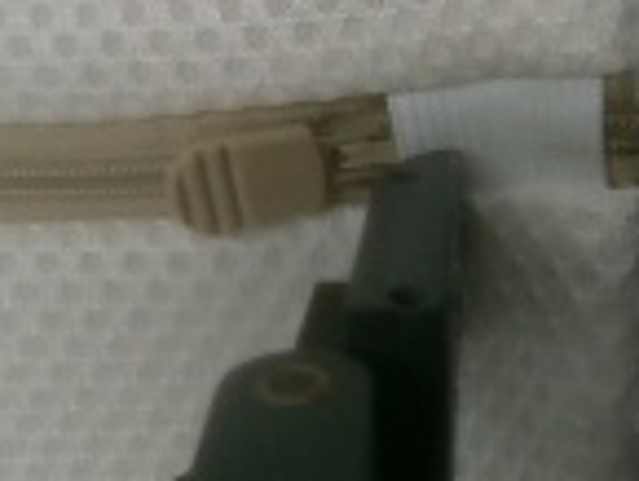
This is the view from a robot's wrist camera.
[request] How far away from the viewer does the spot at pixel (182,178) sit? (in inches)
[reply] 4.0 in.
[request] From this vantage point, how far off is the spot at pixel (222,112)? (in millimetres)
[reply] Estimated at 101 mm.
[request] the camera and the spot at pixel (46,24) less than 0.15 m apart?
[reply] yep
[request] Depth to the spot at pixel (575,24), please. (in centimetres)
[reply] Estimated at 8.8 cm.
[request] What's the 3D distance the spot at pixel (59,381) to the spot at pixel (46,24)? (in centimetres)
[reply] It's about 4.1 cm.
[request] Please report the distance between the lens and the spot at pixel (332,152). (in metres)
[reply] Somewhere near 0.099 m.
